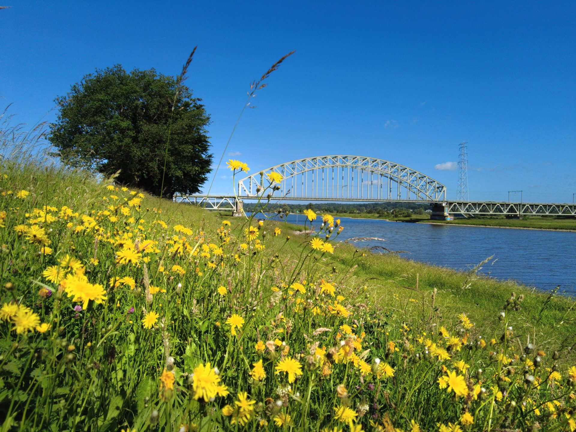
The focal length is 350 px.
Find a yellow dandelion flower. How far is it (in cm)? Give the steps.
Pixel: (206, 383)
Opposite edges: (202, 364), (209, 400)
Apparent span = √((209 − 202)² + (400 − 364)²) = 37 px
Real span ≈ 3.5 cm
Depth = focal length × real span / apparent span = 350 × 3.5 / 37 = 33.1 cm
